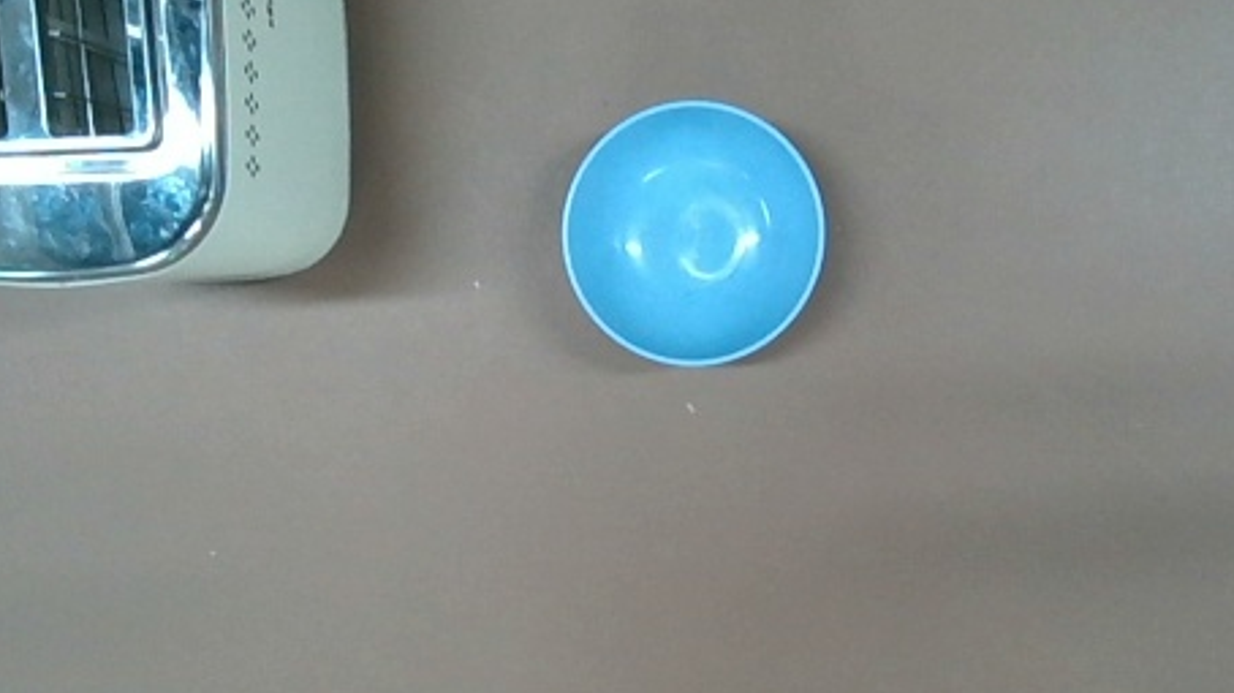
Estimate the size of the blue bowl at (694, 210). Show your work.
True size ~ 13.8 cm
Edge pixels: (694, 101), (694, 365)
Apparent size = 365 - 101 = 264 px
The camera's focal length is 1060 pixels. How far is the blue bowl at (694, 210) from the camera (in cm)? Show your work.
Distance = focal length * true size / apparent size = 1060 * 13.8 / 264 = 55.4 cm
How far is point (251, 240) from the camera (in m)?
0.49
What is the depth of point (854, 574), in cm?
61.7
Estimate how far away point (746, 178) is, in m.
0.57
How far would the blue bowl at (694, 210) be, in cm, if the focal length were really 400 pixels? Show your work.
Distance = focal length * true size / apparent size = 400 * 13.8 / 264 = 20.9 cm
